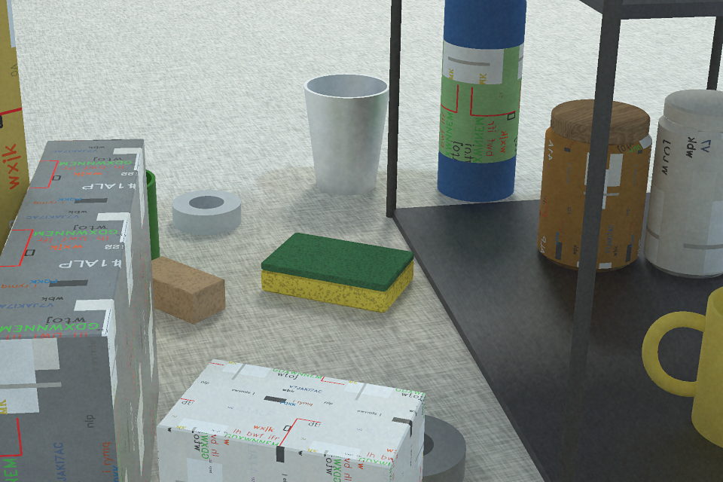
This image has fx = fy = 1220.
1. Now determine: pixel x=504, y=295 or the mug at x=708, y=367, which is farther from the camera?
Pixel x=504, y=295
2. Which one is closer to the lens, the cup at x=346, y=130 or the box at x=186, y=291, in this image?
The box
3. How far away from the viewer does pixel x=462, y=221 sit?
Approximately 1.106 meters
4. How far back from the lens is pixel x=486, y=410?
Approximately 0.822 meters
